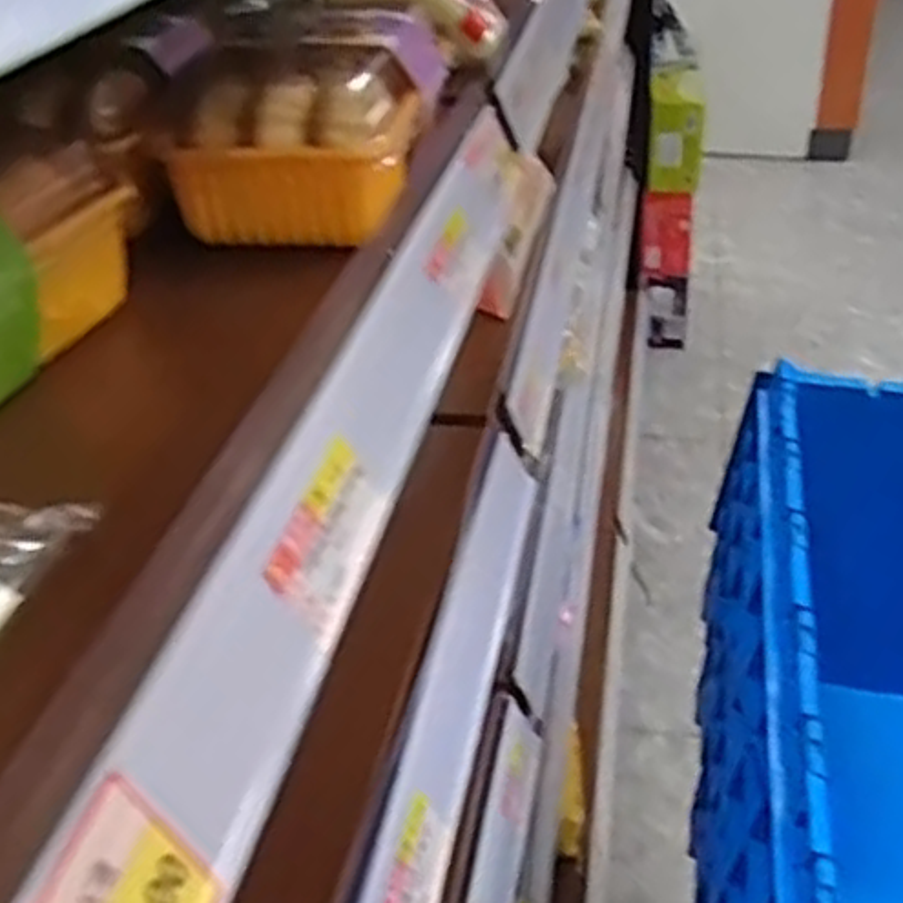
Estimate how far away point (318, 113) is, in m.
0.42
